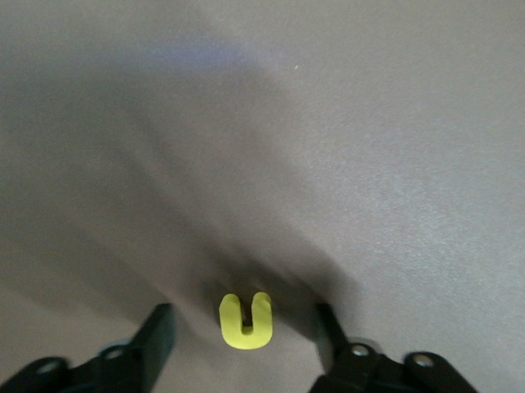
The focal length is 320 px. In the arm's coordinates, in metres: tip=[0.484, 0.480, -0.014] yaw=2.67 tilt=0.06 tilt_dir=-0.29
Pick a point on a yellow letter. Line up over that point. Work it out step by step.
Yellow letter: at (246, 340)
Going straight down, the gripper lands at: (243, 313)
Error right in the picture ≈ 0.003 m
Error up in the picture ≈ -0.004 m
Picture right, in the arm's axes = (cos(yaw), sin(yaw)) = (cos(2.67), sin(2.67)) = (-0.891, 0.454)
Picture up, in the arm's axes = (-sin(yaw), cos(yaw)) = (-0.454, -0.891)
Move = error right · picture right + error up · picture up = 0.003 · (-0.891, 0.454) + (-0.004) · (-0.454, -0.891) = (-0.001, 0.005) m
New position = tip + move = (0.484, 0.480) + (-0.001, 0.005) = (0.483, 0.485) m
Length of the move = √((-0.001)² + 0.005²) = 0.005 m
Lined up to begin with (within 0.02 m)? 0.005 < 0.02, so yes
